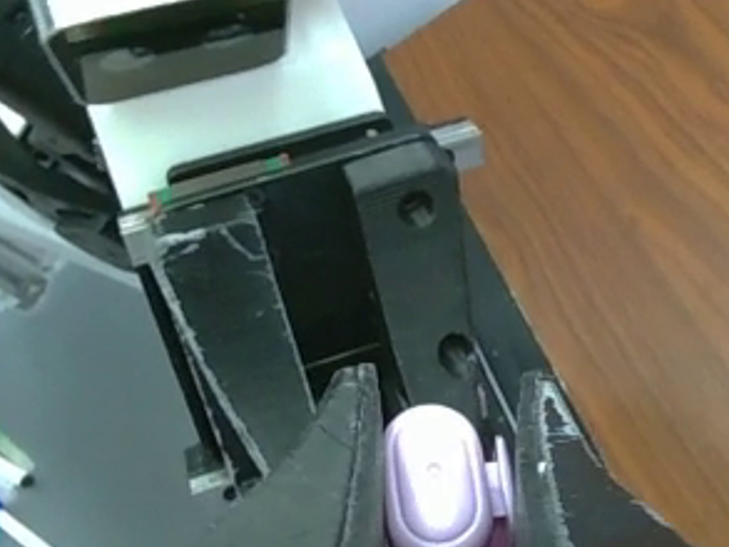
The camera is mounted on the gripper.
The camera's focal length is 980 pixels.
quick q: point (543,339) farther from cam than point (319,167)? yes
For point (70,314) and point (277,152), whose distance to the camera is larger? Point (70,314) is further away.
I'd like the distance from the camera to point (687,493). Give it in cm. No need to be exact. About 47 centimeters from the camera.
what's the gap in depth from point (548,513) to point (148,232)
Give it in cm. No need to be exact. Close to 11 centimeters.
